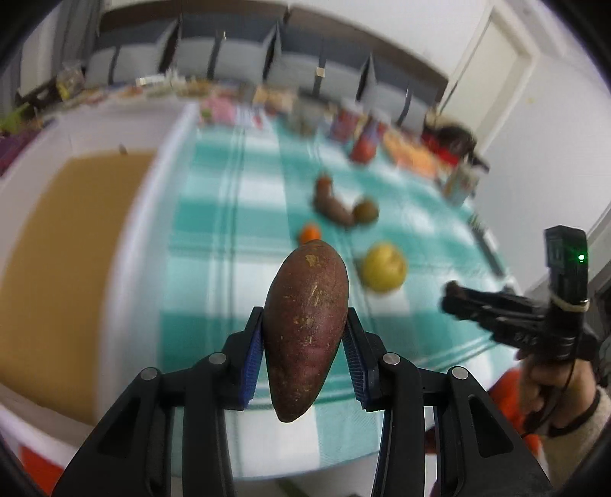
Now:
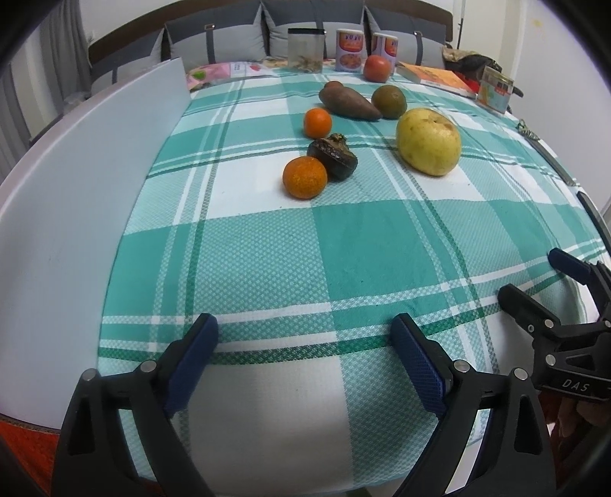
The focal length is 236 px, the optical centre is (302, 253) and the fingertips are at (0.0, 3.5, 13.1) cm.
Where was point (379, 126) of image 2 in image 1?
[351, 237]
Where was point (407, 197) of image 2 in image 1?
[359, 313]
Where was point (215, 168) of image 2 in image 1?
[232, 262]
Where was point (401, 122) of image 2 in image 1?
[369, 256]
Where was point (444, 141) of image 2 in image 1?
[393, 280]
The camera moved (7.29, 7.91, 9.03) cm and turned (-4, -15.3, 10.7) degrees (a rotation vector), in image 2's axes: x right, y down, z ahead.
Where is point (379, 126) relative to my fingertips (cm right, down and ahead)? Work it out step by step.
Match in image 1: (351, 237)
Lens distortion: too large to triangulate
Depth ≈ 24.2 cm
Right of the camera ≈ 9.1 cm
Down from the camera ≈ -15.0 cm
From the fingertips = (right, down, depth) − fingertips = (9.1, -15.0, 24.2) − (0.0, 3.5, 13.1) = (9.1, -18.5, 11.1) cm
Would the fingertips close on that exact spot? no
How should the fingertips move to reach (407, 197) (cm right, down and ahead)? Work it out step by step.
Match in image 1: (359, 313)
Lens distortion: too large to triangulate
Depth ≈ 16.7 cm
Right of the camera ≈ 8.2 cm
Down from the camera ≈ -4.3 cm
From the fingertips = (right, down, depth) − fingertips = (8.2, -4.3, 16.7) − (0.0, 3.5, 13.1) = (8.2, -7.8, 3.6) cm
Would the fingertips close on that exact spot? no
